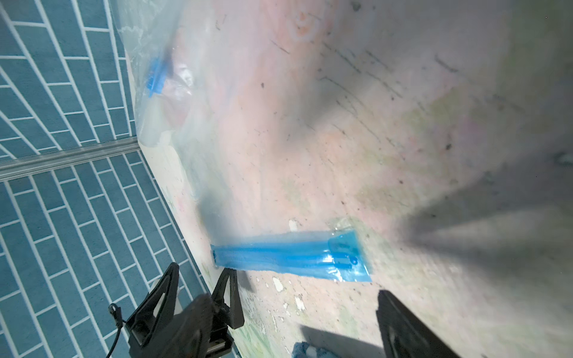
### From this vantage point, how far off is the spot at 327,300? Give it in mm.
Roughly 172 mm.

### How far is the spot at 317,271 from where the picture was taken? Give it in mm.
Roughly 169 mm.

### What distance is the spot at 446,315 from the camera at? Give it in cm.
Roughly 10.1 cm.

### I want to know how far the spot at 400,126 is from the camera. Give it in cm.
Roughly 8.8 cm.

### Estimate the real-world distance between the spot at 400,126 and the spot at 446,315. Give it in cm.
Roughly 9.2 cm.

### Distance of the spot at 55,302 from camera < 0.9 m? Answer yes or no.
Yes.

